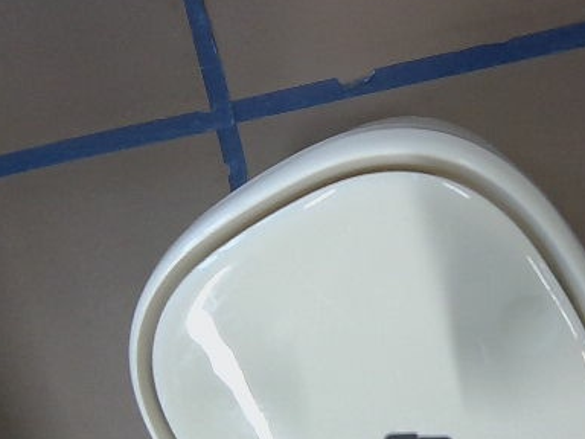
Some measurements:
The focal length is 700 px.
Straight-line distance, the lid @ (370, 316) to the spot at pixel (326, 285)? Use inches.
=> Best guess: 0.5 inches.
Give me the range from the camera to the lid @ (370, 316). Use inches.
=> Looks like 7.1 inches.
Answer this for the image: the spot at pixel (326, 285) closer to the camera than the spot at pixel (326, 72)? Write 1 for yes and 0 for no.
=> 1
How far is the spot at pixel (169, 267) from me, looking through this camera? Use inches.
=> About 7.6 inches from the camera.
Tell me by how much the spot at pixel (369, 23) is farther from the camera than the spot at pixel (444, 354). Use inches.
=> About 4.6 inches further away.
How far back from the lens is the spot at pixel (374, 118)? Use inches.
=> Roughly 12.0 inches from the viewpoint.
